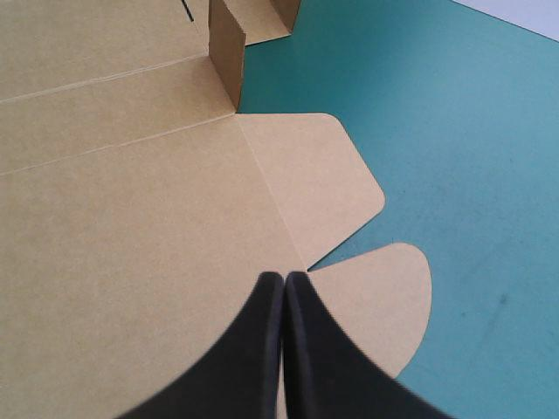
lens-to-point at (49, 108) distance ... 17.2 inches
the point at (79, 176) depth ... 15.5 inches
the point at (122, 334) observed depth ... 12.7 inches
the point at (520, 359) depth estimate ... 12.8 inches
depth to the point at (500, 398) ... 12.2 inches
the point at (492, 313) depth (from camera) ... 13.5 inches
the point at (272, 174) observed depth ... 15.9 inches
